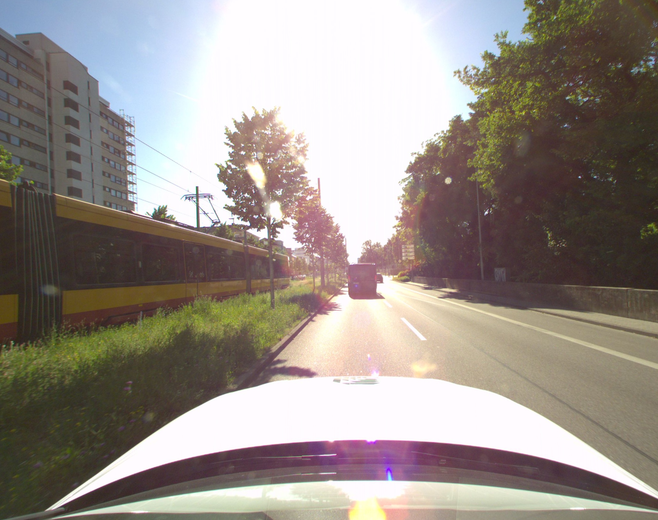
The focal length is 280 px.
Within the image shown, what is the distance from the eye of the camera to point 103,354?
487 cm

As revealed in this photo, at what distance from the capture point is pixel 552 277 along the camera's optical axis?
1096 centimetres

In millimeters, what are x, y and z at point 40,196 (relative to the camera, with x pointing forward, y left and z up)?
(6343, 5878, 1271)

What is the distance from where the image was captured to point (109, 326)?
7.71 metres

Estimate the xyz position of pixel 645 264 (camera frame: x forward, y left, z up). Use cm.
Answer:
(724, -904, -11)

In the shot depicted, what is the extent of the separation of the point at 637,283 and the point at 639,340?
3.50 m

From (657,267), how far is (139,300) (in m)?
14.7

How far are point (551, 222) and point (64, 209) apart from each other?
15.5 m

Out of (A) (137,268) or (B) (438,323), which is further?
(A) (137,268)

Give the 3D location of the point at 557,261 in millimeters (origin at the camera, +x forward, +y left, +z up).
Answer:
(10768, -9432, -50)

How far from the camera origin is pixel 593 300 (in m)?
8.14

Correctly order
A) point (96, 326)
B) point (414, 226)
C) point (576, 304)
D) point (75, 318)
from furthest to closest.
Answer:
1. point (414, 226)
2. point (576, 304)
3. point (96, 326)
4. point (75, 318)

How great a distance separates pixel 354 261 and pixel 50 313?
17229 millimetres

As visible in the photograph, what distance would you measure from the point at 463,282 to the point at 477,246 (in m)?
2.74

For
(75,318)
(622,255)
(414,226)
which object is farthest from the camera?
(414,226)

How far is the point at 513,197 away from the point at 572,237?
12.5ft

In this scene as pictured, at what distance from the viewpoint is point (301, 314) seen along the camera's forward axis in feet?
30.1

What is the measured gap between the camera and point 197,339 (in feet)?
18.6

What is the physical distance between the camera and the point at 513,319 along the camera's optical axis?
8.03 metres

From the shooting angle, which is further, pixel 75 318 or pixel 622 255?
pixel 622 255

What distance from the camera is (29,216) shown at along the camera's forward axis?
609 centimetres

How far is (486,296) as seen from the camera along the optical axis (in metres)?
14.5

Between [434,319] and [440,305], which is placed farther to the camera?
[440,305]
